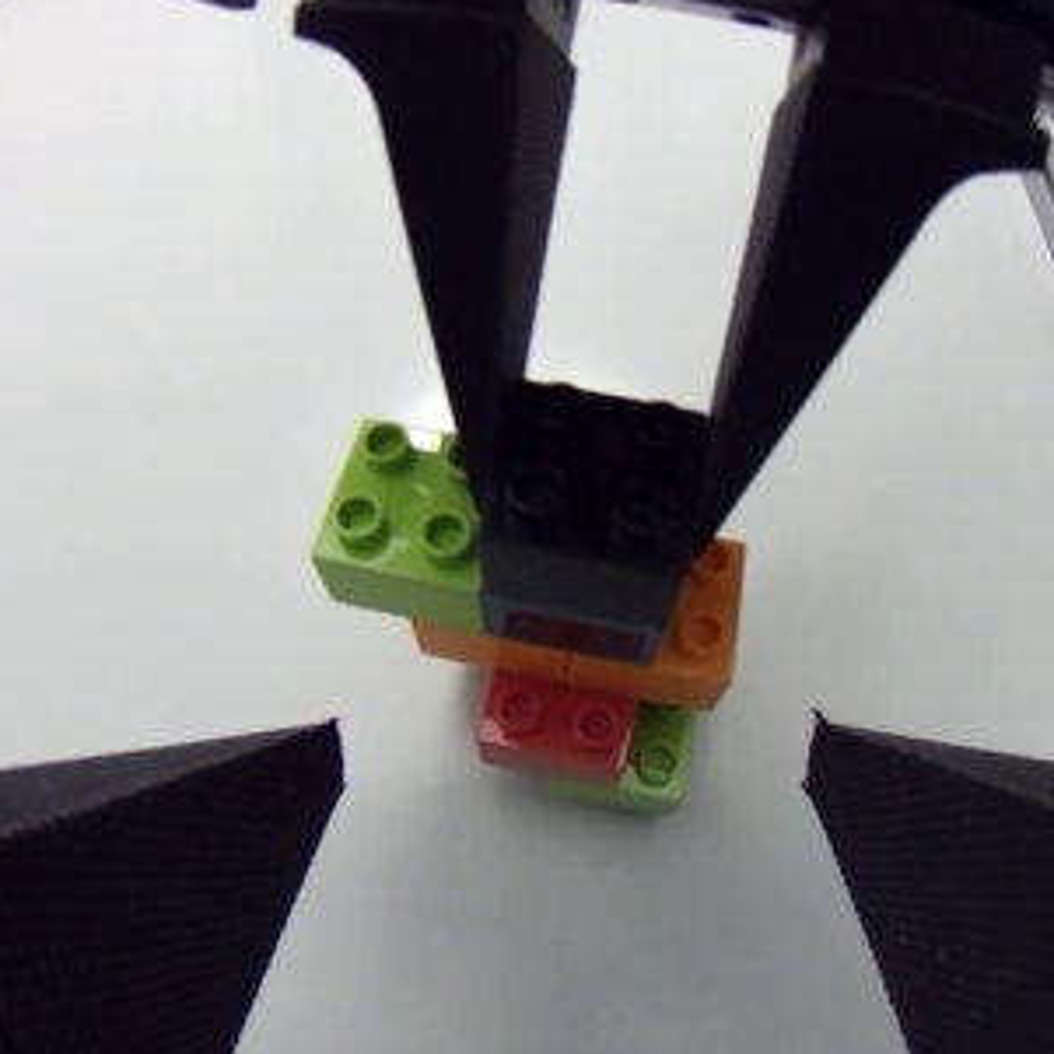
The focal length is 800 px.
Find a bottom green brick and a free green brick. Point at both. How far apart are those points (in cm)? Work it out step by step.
Bottom green brick: at (649, 793), depth ≈ 17.5 cm
Free green brick: at (400, 530), depth ≈ 13.8 cm
Gap across the image ≈ 7.7 cm
Depth gap = 17.5 - 13.8 = 3.7 cm
Total distance = √(gap across the image² + depth gap²) = √(7.7² + 3.7²) = 8.5 cm
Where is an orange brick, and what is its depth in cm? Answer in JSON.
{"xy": [688, 677], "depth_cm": 14.8}
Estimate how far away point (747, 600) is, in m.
0.231
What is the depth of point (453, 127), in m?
0.089
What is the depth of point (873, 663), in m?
0.223
